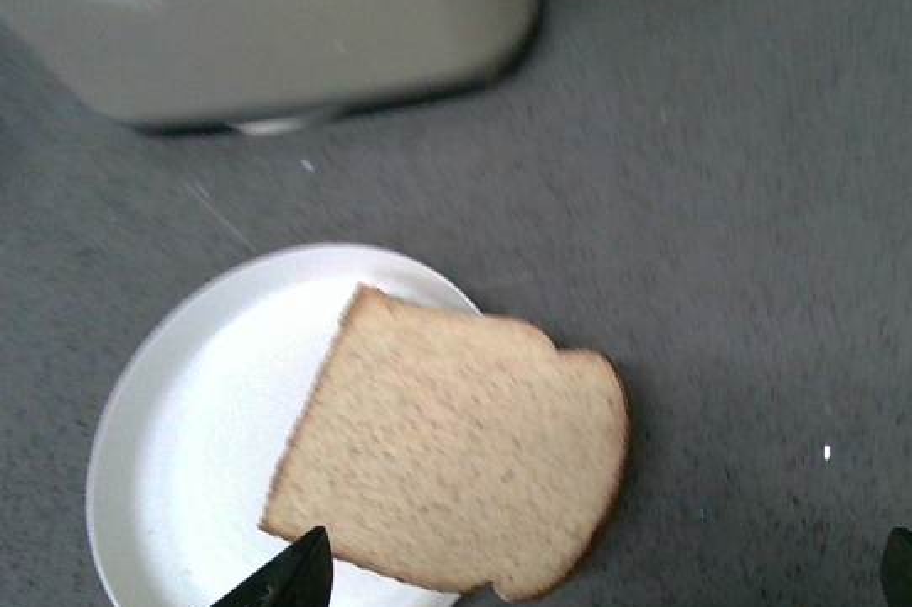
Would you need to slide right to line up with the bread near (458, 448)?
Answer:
No
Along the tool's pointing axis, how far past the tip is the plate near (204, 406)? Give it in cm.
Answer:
About 18.6 cm, forward only.
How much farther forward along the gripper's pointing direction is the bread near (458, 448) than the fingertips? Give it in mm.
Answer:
Something like 131 mm.
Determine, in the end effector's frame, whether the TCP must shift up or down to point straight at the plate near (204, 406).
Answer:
In the gripper's frame, the vertical direction toward the plate near (204, 406) is down.
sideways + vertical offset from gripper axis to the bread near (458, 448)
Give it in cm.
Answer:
It's 3.8 cm to the left and 7.2 cm down in the gripper's frame.
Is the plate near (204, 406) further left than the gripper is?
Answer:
Yes
